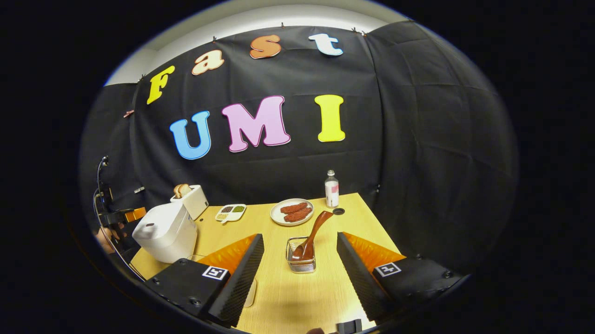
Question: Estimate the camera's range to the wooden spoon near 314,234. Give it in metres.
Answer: The wooden spoon near 314,234 sits about 0.374 m away.

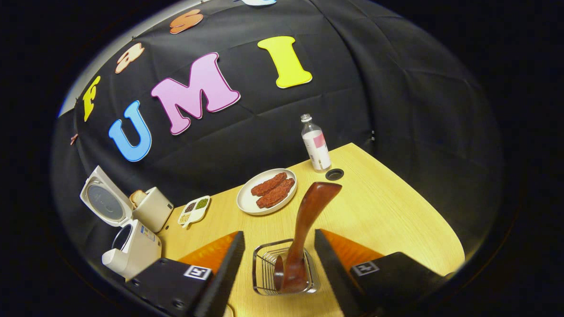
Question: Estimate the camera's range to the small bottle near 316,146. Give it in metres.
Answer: The small bottle near 316,146 sits about 0.399 m away.

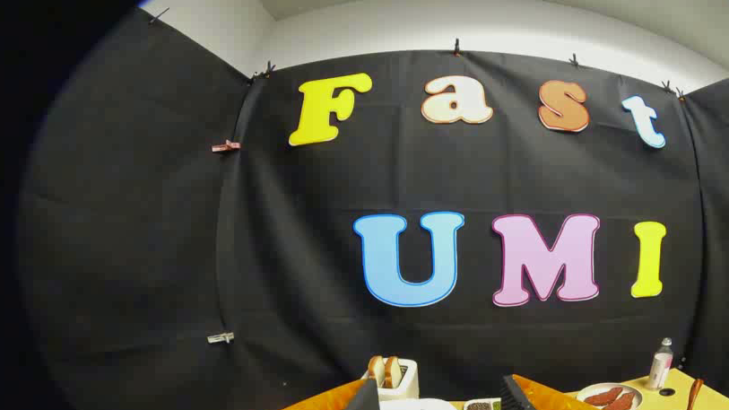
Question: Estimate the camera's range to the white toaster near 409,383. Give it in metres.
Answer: The white toaster near 409,383 sits about 0.549 m away.

